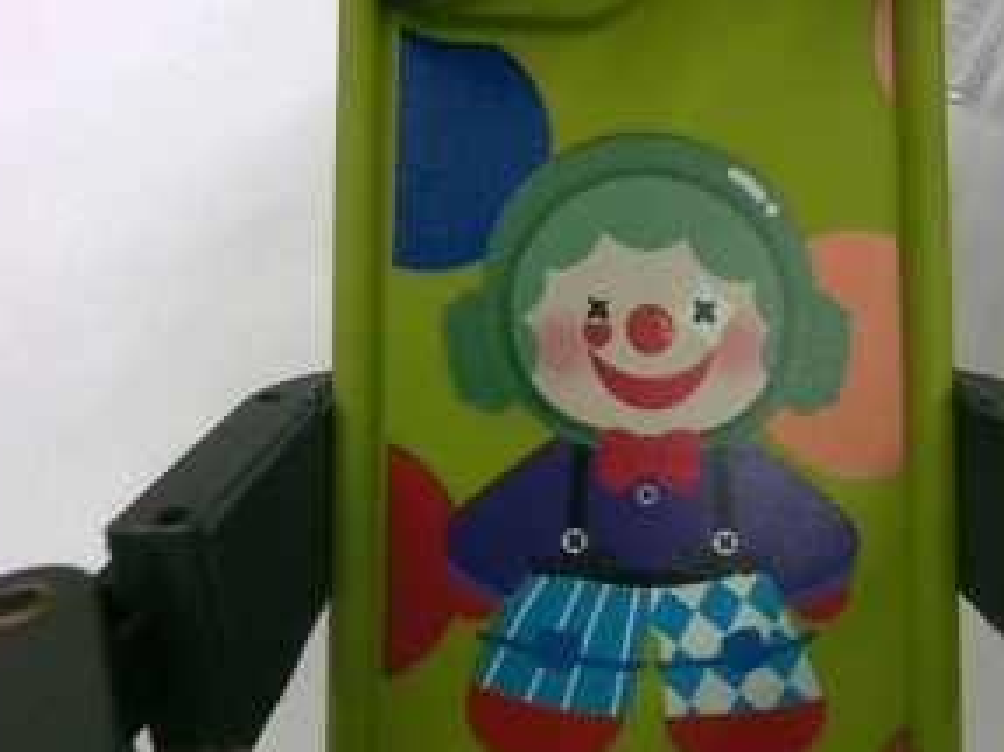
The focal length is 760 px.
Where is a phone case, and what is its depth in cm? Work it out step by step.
Position in the image: (641, 571)
Endpoints: (337, 360), (949, 360)
Apparent span = 949 − 337 = 612 px
Real span ≈ 6.8 cm
Distance from the camera = focal length × real span ÷ apparent span = 760 × 6.8 ÷ 612 = 8.4 cm
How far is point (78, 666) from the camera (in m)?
0.050
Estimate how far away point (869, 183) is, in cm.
8.7
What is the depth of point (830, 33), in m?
0.089
